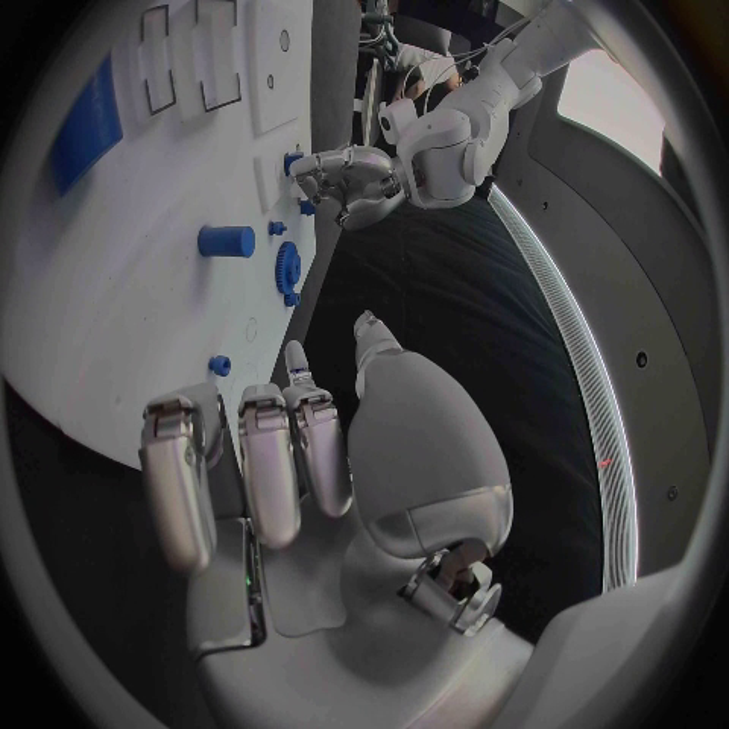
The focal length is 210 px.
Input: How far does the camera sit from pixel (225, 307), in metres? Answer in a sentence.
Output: Pixel (225, 307) lies at roughly 0.149 metres from the camera.
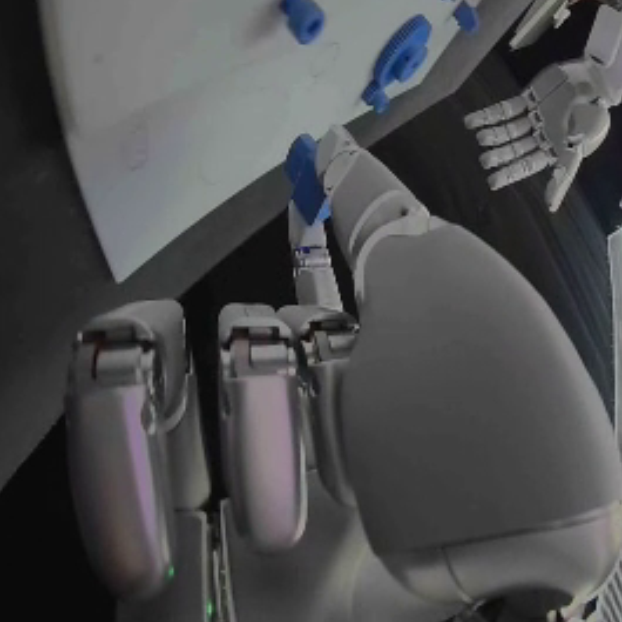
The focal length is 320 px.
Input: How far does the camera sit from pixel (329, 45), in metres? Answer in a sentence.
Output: Pixel (329, 45) lies at roughly 0.158 metres from the camera.
